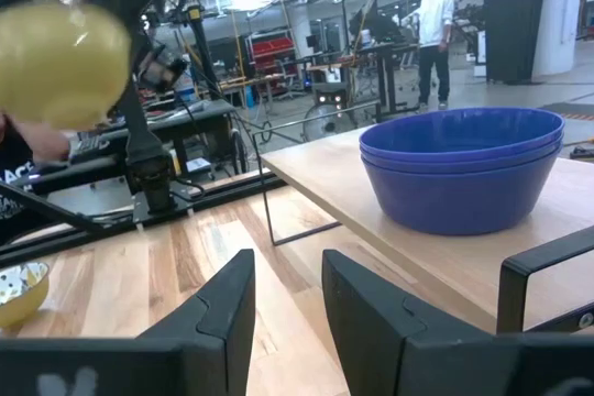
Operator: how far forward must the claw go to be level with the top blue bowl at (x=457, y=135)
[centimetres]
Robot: About 18.5 centimetres
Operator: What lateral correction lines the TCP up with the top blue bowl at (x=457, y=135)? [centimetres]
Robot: 15.0 centimetres right
